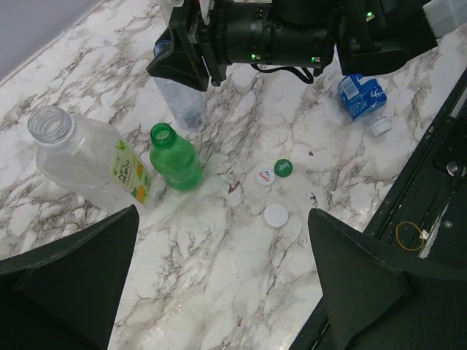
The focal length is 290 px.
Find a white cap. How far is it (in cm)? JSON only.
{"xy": [276, 214], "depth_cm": 45.2}
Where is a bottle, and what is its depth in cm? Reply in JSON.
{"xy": [85, 156], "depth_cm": 29.7}
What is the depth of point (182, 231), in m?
0.457
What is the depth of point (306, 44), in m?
0.256
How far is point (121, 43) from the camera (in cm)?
59.1
